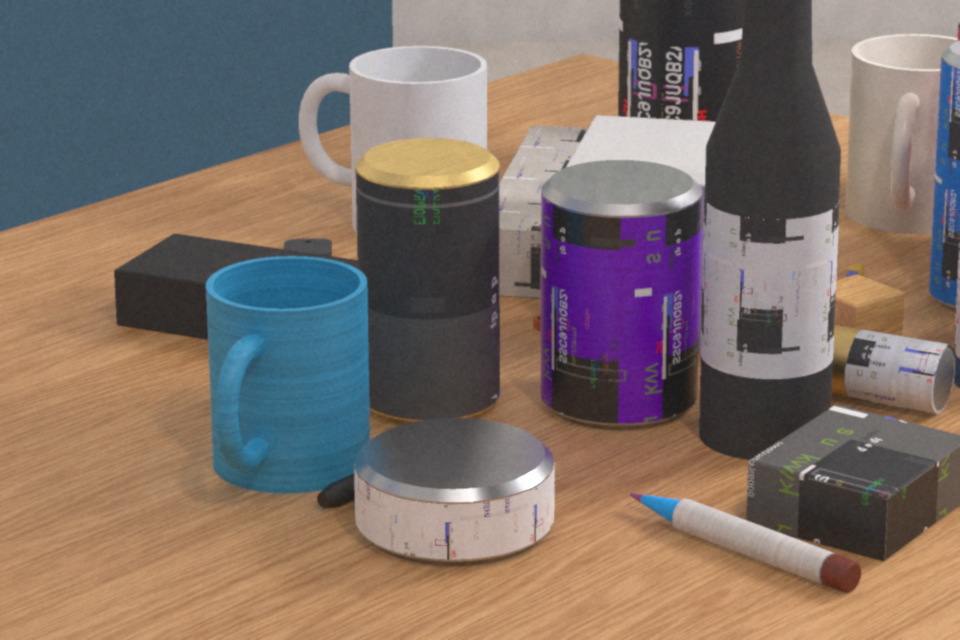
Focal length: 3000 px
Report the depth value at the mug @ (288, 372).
approx. 4.3 ft
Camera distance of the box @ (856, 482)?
approx. 4.1 ft
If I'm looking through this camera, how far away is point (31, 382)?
approx. 4.7 ft
